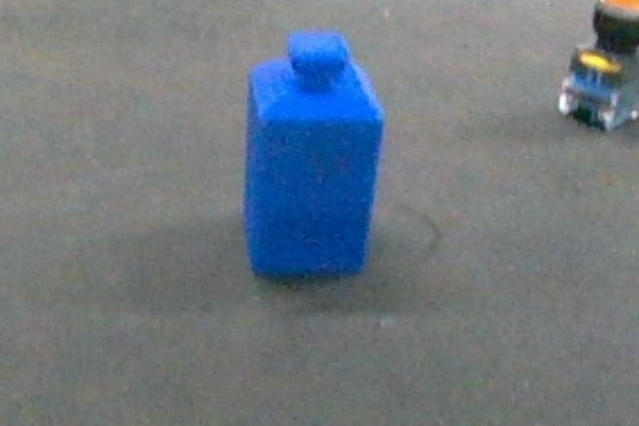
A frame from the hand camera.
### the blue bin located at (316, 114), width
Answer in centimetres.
4.8 cm

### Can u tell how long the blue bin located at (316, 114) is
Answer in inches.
3.8 in

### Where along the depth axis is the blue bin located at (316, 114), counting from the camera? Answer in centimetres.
33.6 cm

